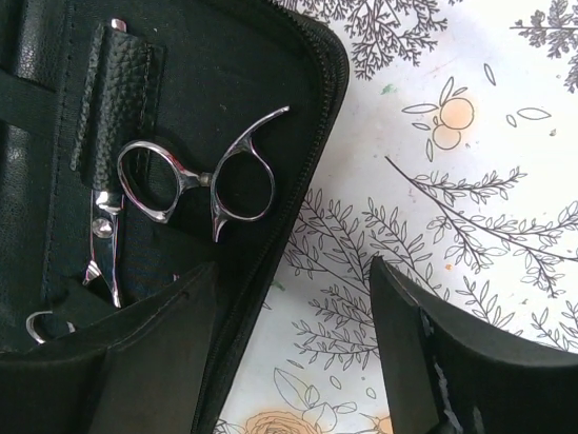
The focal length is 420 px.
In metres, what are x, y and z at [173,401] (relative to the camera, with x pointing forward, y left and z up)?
(0.102, 0.029, -0.046)

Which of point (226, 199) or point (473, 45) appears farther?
point (226, 199)

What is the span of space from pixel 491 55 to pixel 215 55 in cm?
8.3

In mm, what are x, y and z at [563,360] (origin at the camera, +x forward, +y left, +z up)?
(61, -41, -22)

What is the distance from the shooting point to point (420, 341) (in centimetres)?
8.9

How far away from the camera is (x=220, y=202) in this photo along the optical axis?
0.145 m

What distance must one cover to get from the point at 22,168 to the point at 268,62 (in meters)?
0.102

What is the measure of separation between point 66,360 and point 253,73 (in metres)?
0.098

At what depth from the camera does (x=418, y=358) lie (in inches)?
3.57

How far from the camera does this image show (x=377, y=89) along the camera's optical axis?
129 mm

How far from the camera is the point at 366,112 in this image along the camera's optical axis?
0.132m

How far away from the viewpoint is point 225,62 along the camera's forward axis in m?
0.130

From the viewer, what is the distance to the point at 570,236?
0.133 meters

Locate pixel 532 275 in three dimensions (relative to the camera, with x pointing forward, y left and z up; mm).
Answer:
(141, -84, -20)

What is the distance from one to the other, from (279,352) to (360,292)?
0.153 ft

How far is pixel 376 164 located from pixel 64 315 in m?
0.146

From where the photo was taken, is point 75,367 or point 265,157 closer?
point 75,367

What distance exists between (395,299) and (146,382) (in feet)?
0.212

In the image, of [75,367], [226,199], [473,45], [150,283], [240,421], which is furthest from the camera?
[240,421]

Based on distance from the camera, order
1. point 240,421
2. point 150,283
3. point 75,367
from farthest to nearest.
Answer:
point 240,421, point 150,283, point 75,367

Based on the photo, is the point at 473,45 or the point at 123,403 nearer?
the point at 123,403

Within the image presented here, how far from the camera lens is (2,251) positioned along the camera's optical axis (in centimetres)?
17.1

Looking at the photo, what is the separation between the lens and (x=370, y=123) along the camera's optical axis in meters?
0.133
